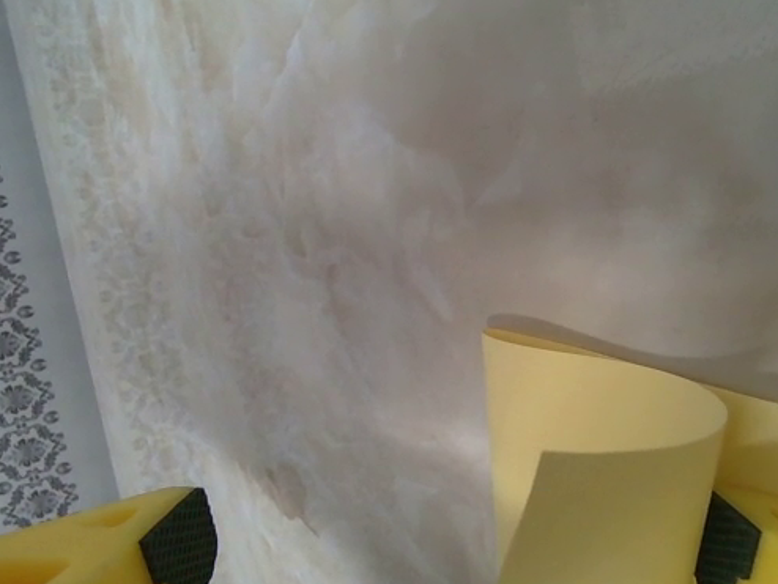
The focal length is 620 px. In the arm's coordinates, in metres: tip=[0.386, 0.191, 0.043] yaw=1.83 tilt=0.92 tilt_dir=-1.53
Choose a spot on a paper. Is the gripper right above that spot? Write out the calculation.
Paper: pixel (608, 484)
Where the gripper would land: (571, 458)
Gap right in the image ≈ 0.019 m
Gap up in the image ≈ 0.012 m (measured in the arm's xy plane; from this camera angle, the point appears below the landing spot)
Image right, in the arm's axes = (cos(yaw), sin(yaw)) = (cos(1.83), sin(1.83)) = (-0.256, 0.967)
Image up, in the arm's axes = (-sin(yaw), cos(yaw)) = (-0.967, -0.256)
Move = gap right * image right + gap up * image up = 0.019 * (-0.256, 0.967) + 0.012 * (-0.967, -0.256) = (-0.016, 0.015) m
New position = tip + move = (0.386, 0.191) + (-0.016, 0.015) = (0.370, 0.206) m
Distance to move = sqrt((-0.016)^2 + 0.015^2) = 0.022 m
Lined up (within 0.02 m)? 0.022 >= 0.02, so no
